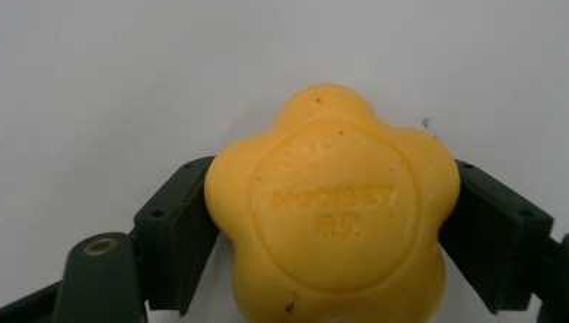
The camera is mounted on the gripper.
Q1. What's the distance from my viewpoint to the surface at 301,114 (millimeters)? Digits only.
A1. 73

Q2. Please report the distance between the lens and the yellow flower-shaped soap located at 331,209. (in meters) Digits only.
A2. 0.064

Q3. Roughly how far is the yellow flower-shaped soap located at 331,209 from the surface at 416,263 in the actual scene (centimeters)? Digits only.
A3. 2.0

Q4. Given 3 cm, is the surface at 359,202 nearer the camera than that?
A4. Nope.

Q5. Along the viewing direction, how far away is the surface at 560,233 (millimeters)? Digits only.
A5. 99

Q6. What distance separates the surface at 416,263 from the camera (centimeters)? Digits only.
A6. 6.3

